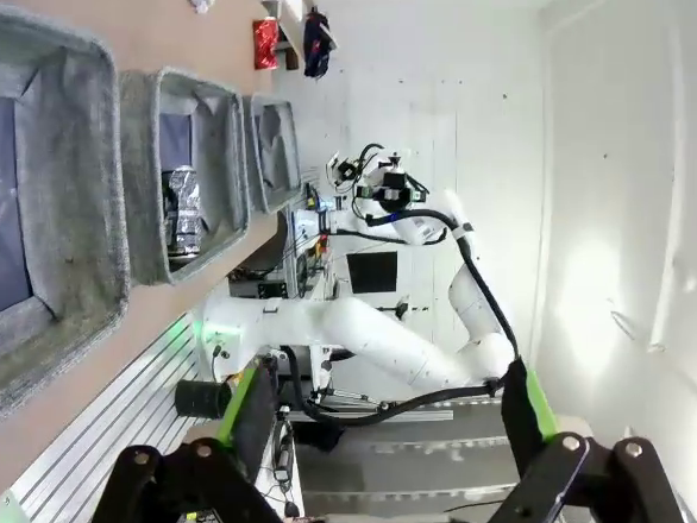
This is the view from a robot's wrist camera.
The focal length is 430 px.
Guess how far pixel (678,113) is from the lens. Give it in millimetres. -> approx. 1637 millimetres
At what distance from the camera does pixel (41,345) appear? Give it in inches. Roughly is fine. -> approx. 11 inches
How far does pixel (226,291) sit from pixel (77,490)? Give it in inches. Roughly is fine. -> approx. 27 inches
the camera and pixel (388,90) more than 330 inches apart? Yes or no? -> no
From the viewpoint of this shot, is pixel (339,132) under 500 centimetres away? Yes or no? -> yes
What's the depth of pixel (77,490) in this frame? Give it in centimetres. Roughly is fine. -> approx. 46 centimetres
